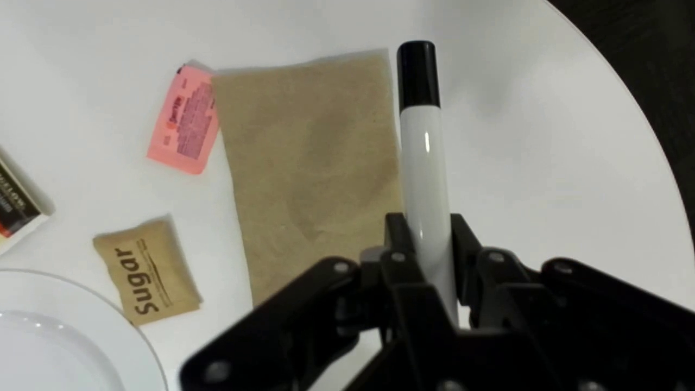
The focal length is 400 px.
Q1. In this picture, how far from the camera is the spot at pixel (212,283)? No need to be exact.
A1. Its depth is about 26 cm.

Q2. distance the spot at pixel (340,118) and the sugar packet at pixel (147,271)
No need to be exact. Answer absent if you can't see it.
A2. Roughly 16 cm in a straight line.

